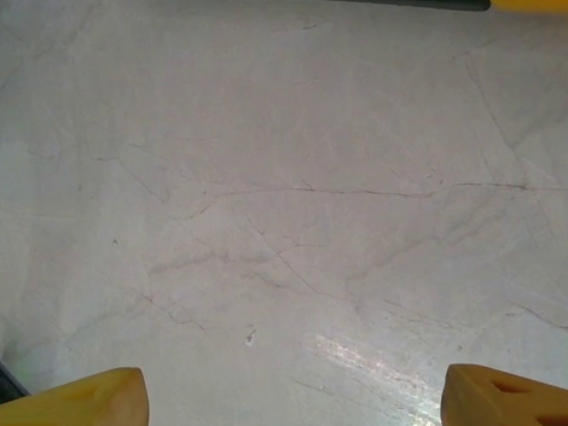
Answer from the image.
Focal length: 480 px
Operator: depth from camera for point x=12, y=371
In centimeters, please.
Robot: 45.2 cm
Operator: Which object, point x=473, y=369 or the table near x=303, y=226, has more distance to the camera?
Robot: the table near x=303, y=226
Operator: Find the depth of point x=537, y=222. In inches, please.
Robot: 6.9 in
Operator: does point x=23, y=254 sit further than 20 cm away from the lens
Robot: yes
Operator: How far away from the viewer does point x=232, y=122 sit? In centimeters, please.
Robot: 26.7 cm
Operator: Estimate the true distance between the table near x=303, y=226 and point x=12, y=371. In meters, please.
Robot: 0.373 m
